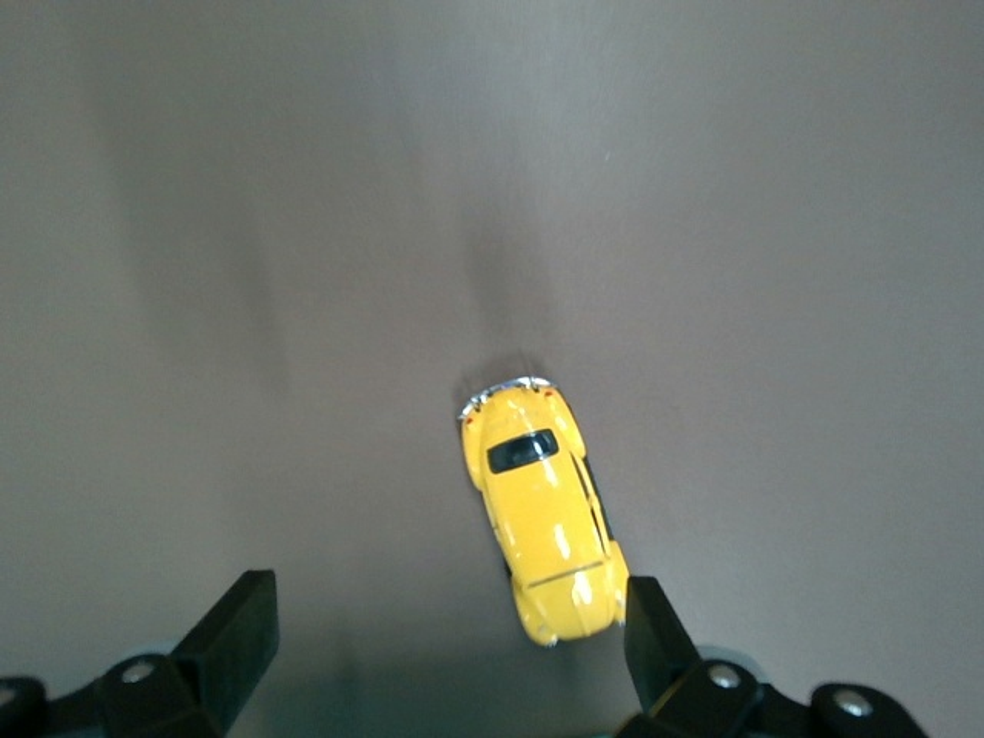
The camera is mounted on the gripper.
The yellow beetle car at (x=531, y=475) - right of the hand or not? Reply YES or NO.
YES
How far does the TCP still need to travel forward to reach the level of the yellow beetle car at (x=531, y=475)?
5.0 centimetres forward.
